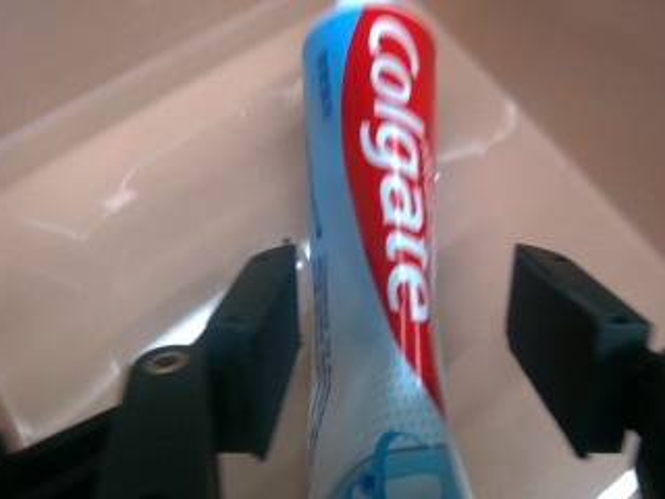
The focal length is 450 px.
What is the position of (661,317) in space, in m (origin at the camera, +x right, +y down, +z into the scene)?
(0.096, 0.020, 0.124)

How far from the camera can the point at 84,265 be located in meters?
0.14

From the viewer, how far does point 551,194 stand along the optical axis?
0.14 metres

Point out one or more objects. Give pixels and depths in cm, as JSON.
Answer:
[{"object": "toothpaste tube", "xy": [381, 240], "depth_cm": 9.5}]

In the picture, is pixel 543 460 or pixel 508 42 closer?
pixel 543 460

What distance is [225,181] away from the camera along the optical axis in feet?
0.48

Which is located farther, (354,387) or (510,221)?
(510,221)

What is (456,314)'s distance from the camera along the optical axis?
0.13 metres

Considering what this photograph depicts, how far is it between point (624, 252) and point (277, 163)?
11.1 centimetres

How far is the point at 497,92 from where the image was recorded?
0.482 ft

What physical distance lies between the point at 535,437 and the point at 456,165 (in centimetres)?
8.3

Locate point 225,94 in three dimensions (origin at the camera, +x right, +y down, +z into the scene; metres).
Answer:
(-0.036, -0.052, 0.154)

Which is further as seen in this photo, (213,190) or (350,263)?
(213,190)

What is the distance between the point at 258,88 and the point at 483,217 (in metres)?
0.09

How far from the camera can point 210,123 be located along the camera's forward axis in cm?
15.2

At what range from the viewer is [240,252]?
0.456ft

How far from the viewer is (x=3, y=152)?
15.2 centimetres

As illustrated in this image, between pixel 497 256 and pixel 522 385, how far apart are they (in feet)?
0.12
